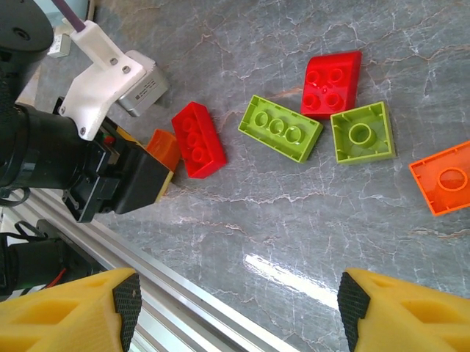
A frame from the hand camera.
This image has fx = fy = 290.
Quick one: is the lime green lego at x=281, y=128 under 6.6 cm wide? yes
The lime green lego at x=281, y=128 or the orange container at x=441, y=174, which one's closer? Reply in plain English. The orange container is the nearer one.
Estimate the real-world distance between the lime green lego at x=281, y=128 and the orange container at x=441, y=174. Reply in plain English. Just about 10.8 cm.
